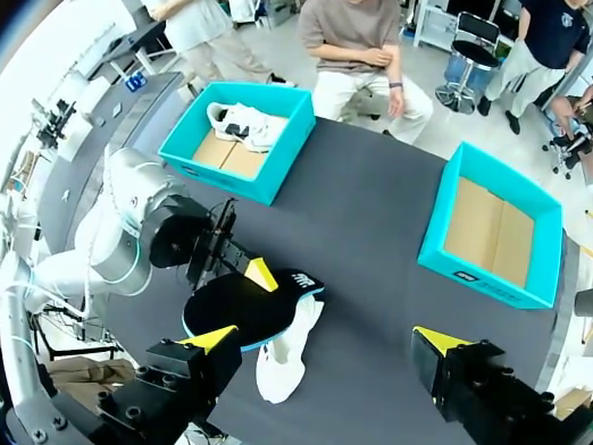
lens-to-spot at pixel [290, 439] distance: 42.9 cm
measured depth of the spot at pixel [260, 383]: 45.7 cm
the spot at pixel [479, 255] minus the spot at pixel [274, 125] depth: -15.6 cm
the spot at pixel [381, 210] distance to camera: 57.4 cm
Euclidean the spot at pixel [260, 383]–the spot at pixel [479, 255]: 63.6 cm
